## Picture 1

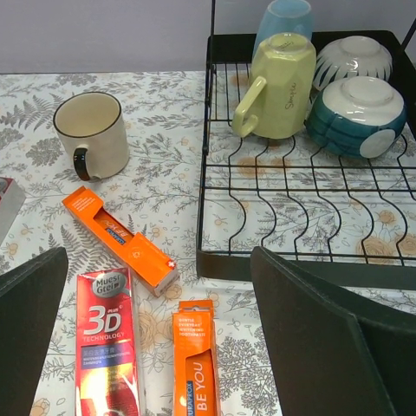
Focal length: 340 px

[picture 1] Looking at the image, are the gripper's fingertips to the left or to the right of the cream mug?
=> right
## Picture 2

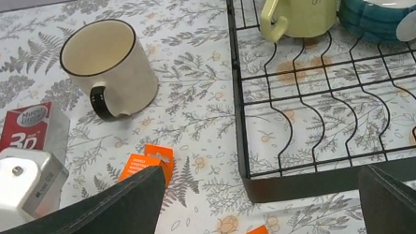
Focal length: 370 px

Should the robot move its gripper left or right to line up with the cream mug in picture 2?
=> left
